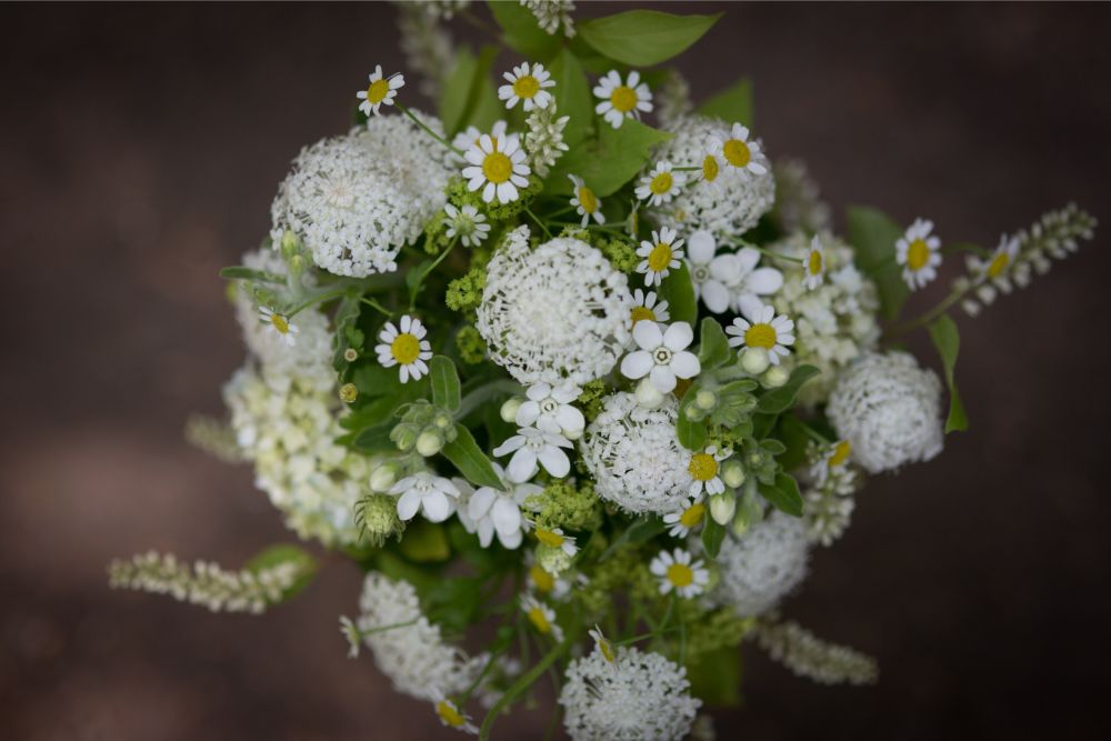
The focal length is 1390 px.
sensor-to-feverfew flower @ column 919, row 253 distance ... 441 millimetres
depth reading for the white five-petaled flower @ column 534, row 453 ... 391 millimetres
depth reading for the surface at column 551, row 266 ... 373 millimetres
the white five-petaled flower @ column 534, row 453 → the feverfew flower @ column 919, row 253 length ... 144 millimetres
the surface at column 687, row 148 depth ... 408 millimetres
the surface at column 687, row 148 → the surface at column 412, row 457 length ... 120 millimetres
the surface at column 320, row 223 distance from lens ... 384 millimetres
